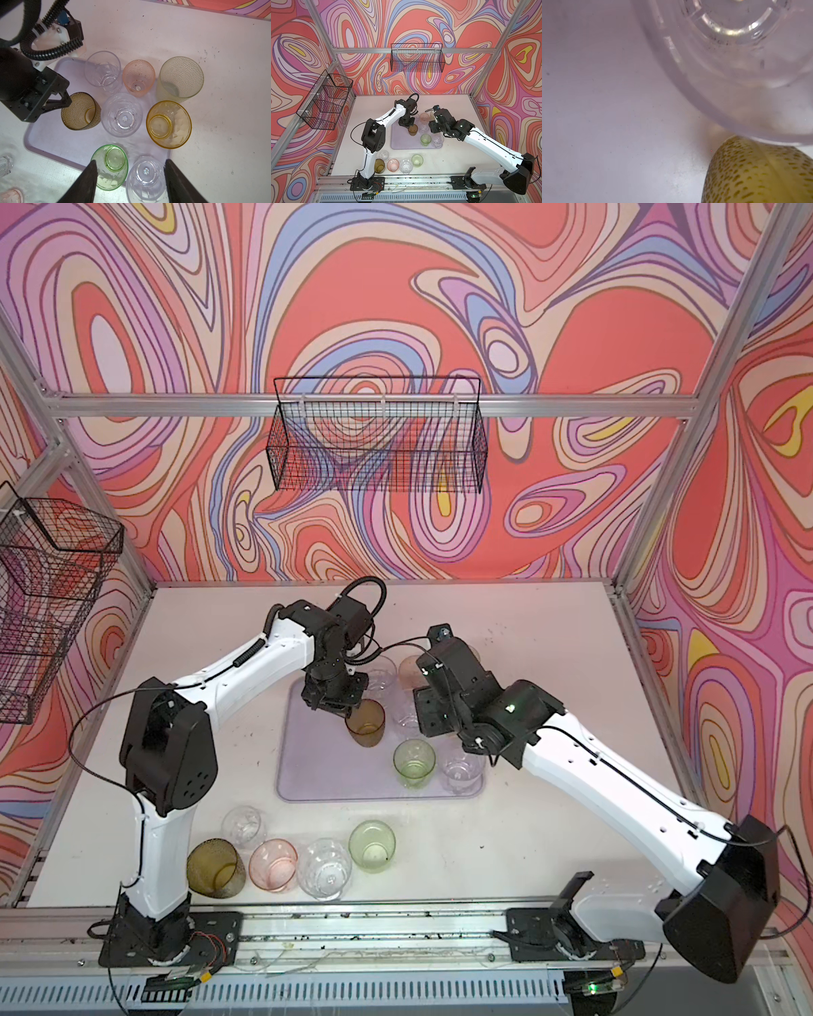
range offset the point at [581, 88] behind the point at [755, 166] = 5 centimeters
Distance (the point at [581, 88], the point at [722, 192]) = 10 centimeters
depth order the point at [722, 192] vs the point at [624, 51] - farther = the point at [624, 51]
